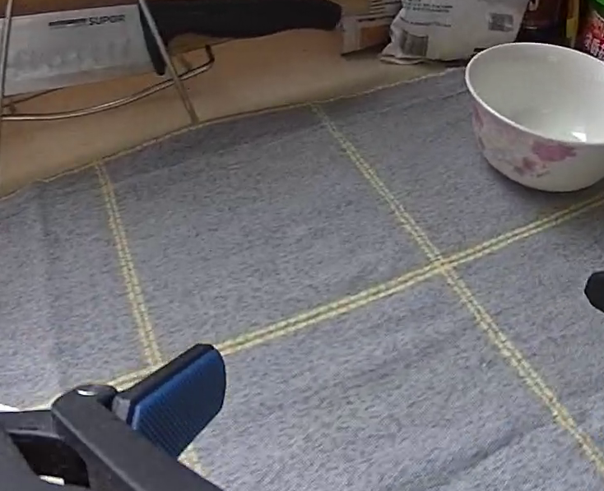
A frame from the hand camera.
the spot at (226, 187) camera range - 35.0 cm.
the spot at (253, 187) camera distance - 34.9 cm.
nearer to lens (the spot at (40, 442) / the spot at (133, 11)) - The spot at (40, 442).
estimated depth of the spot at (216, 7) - 34.5 cm.
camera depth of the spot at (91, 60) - 34.3 cm.
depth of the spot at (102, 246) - 32.0 cm.
